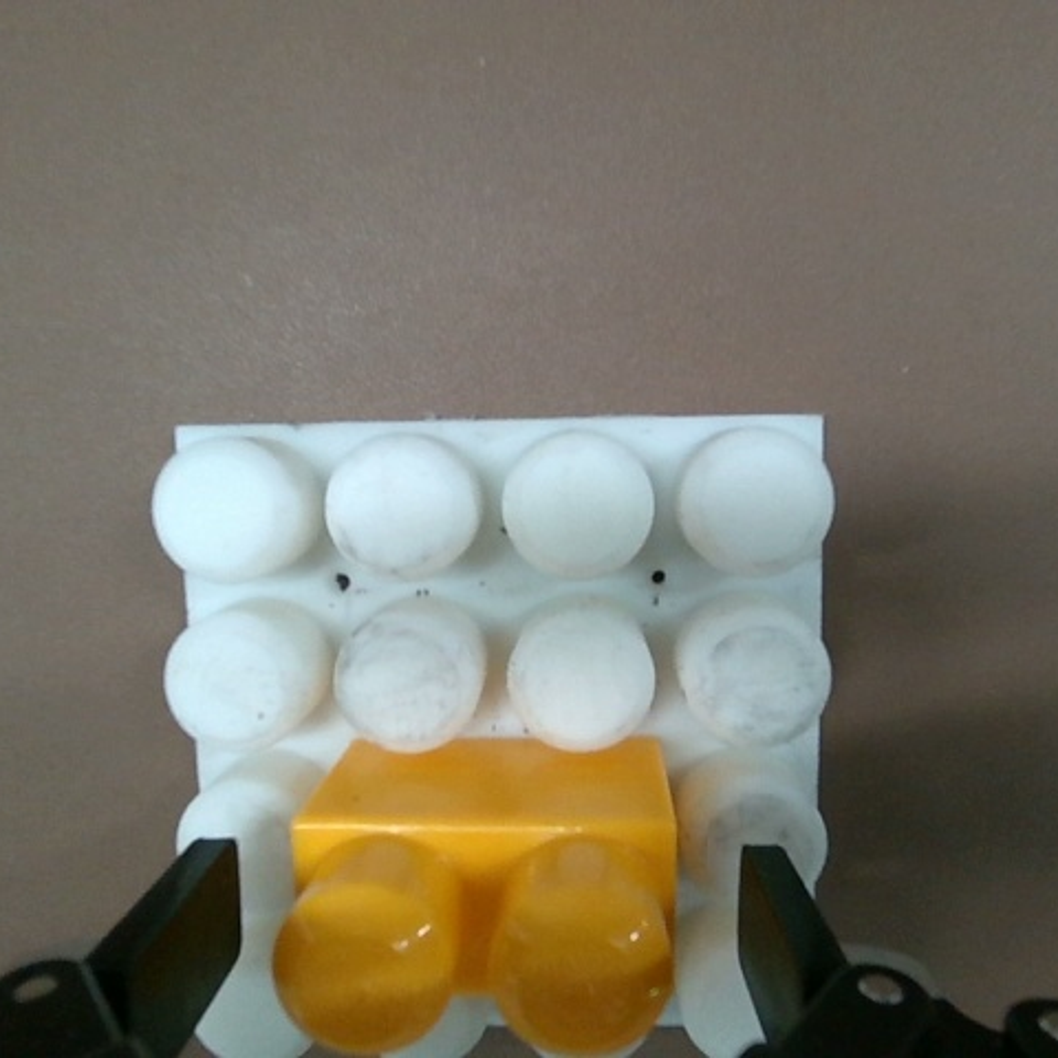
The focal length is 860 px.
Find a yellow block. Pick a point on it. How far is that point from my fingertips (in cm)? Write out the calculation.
Where the fingertips would meet: at (493, 861), depth ~ 16.4 cm
Yellow block: at (503, 869), depth ~ 14.4 cm
Ahead = object depth - fingertip depth = 14.4 - 16.4 = -2.0 cm
Right of the fingertips ~ 0.3 cm
Down from the fingertips ~ -0.6 cm
Straight-line distance = sqrt(ahead**2 + right**2 + down**2) = sqrt((-2.0)**2 + 0.3**2 + (-0.6)**2) = 2.1 cm
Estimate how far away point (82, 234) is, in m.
0.171
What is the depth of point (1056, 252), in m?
0.165
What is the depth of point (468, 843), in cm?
14.4
